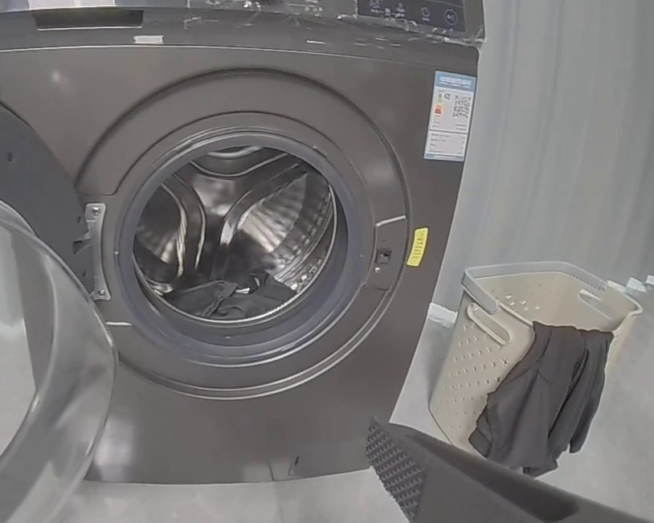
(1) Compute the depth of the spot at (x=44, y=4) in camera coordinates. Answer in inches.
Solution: 12.1 inches.
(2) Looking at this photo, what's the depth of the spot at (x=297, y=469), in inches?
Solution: 29.3 inches.
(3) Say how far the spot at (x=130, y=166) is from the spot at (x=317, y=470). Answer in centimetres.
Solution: 63.5 centimetres.
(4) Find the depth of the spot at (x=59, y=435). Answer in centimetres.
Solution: 33.8 centimetres.
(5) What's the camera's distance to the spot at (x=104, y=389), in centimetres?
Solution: 33.7 centimetres.
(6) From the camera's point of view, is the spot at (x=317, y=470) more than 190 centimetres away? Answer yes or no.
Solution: No.
